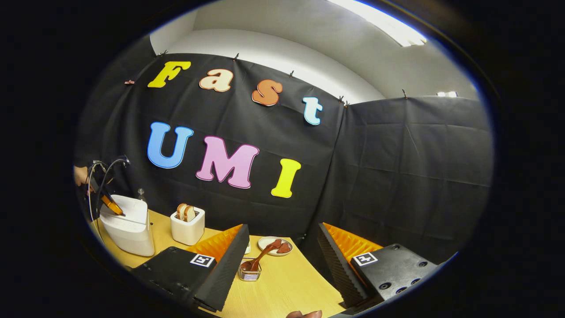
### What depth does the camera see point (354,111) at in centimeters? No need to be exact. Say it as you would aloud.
One hundred twenty centimetres.

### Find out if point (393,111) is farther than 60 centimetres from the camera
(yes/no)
Yes.

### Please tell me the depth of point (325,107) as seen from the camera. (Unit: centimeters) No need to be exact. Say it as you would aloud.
One hundred twenty centimetres.

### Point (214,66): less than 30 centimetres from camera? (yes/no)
No.

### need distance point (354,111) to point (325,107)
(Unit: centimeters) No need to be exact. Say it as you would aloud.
Thirty-two centimetres.

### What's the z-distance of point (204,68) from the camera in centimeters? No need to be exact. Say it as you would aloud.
Seventy centimetres.

